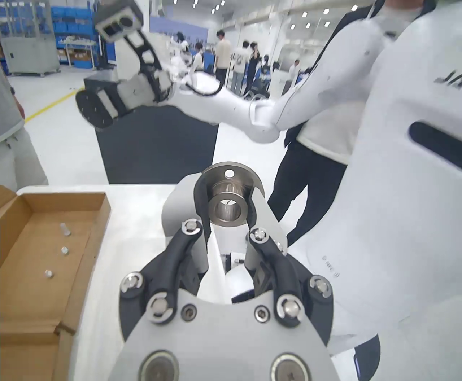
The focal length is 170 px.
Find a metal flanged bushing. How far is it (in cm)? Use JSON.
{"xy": [230, 182], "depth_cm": 13.1}
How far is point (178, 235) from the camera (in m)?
0.09
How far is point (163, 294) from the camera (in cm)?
6.1
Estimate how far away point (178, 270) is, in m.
0.07
